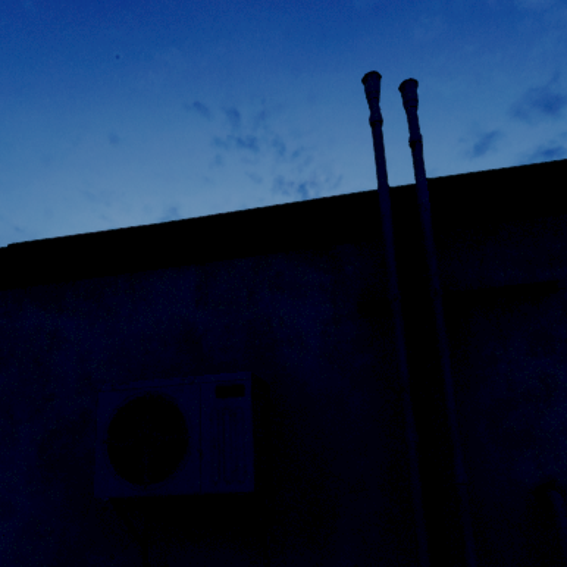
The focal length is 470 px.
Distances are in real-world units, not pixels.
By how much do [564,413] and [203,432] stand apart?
1713 mm

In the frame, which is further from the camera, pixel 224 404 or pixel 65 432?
pixel 65 432

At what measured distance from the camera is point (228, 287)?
2.77 m

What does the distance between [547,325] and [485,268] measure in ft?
1.37

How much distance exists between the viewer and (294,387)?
2.48m

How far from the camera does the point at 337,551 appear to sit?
2.14 meters

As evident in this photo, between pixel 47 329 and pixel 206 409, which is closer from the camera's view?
pixel 206 409

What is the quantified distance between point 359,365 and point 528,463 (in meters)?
0.93

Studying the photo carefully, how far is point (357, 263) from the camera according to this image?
2663 mm

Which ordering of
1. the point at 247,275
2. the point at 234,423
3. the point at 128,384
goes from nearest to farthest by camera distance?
1. the point at 234,423
2. the point at 128,384
3. the point at 247,275

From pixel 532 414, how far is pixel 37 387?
9.08 feet

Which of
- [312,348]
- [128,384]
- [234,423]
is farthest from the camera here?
[312,348]

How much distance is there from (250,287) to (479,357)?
130 cm

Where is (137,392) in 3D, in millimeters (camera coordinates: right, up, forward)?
(-705, -534, 2202)

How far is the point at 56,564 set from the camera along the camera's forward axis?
2.39 metres

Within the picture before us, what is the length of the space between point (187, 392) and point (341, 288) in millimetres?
1026

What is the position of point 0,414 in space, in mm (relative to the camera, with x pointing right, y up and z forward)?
(-1732, -813, 2781)

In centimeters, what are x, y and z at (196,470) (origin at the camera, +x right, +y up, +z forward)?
(-40, -85, 201)

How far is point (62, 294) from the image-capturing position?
2.99 meters

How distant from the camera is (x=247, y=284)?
276 centimetres

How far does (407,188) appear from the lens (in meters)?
2.67

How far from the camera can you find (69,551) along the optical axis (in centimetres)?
240

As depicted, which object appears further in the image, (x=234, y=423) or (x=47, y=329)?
(x=47, y=329)
